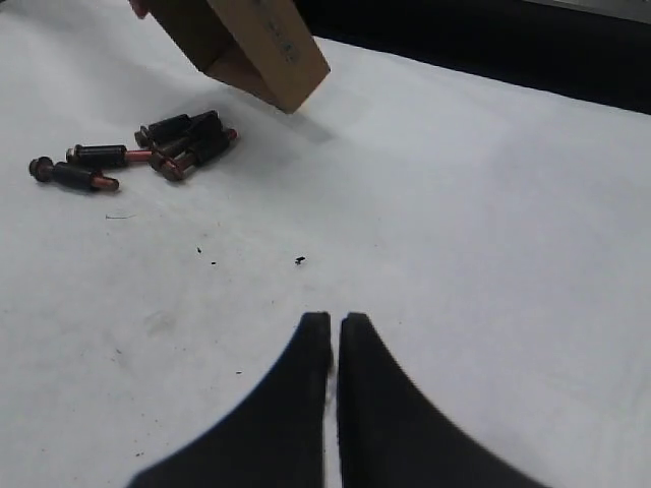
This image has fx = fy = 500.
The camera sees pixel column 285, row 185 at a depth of 40 centimeters.
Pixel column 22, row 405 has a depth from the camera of 28 centimeters.
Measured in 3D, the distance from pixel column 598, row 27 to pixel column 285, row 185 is 34 centimeters.
